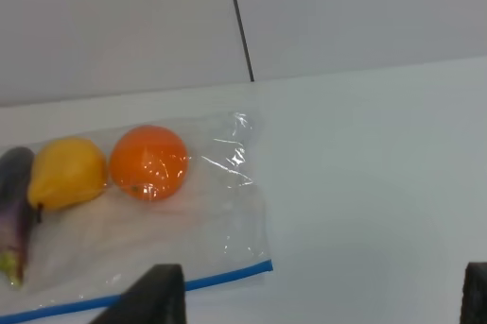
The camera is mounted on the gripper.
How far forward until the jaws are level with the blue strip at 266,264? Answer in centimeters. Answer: 32.9 centimeters
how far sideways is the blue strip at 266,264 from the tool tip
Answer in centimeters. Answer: Left 2.6 centimeters
